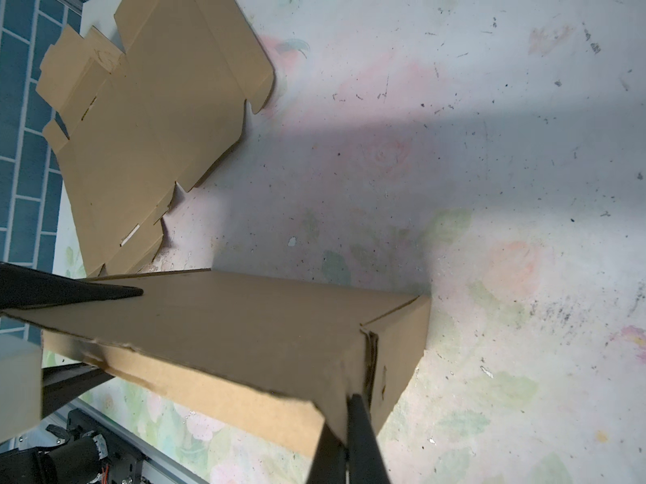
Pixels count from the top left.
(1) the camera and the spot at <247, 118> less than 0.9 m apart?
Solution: yes
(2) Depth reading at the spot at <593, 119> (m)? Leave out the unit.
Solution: 0.202
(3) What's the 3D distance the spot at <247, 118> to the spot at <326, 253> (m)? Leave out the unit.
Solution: 0.206
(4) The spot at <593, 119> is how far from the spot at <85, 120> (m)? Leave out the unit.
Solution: 0.761
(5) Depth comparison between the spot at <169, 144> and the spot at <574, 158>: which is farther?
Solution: spot at <169, 144>
